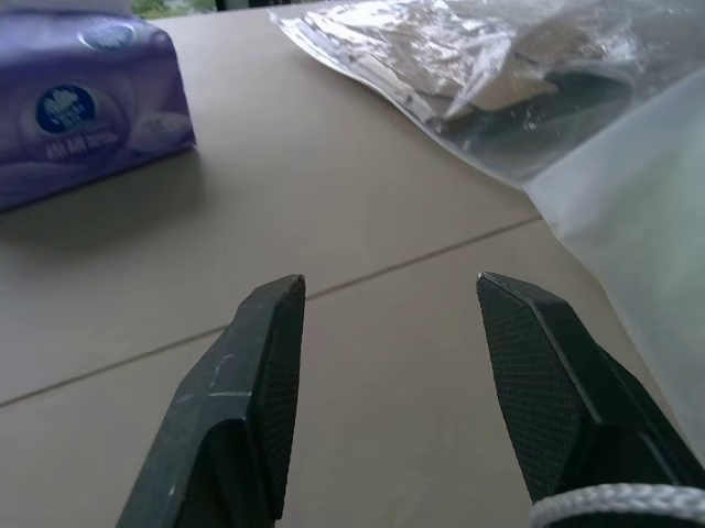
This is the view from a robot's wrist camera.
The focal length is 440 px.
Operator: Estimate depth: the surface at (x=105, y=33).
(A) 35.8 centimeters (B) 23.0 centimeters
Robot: B
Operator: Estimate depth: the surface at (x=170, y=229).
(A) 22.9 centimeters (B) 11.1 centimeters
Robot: A
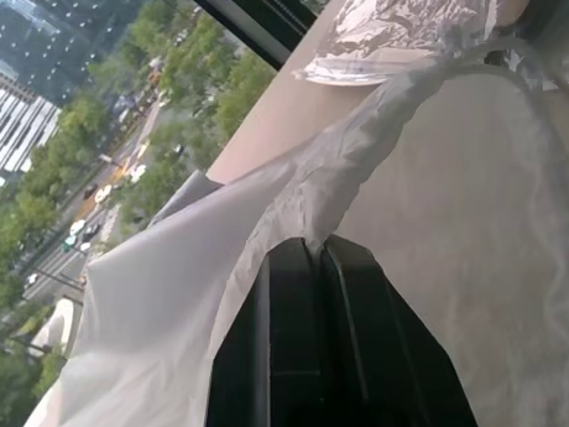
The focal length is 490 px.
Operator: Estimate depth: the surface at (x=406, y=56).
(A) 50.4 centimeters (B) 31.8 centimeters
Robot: B
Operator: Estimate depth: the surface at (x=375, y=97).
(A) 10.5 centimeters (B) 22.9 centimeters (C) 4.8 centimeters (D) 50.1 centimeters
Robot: A
